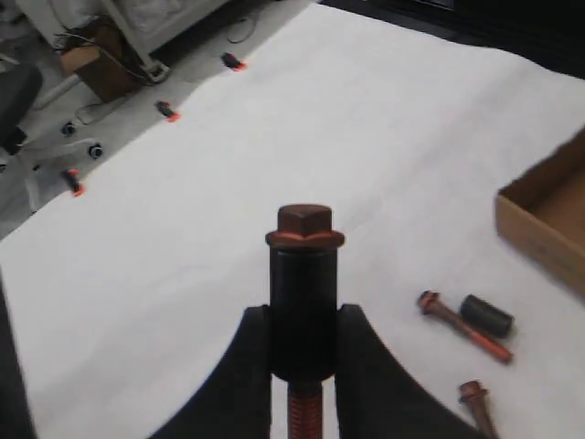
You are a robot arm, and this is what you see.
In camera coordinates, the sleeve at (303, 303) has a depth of 10.8 centimetres.
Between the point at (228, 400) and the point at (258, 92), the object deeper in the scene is the point at (258, 92).
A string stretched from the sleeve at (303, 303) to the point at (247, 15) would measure 235.7 centimetres.
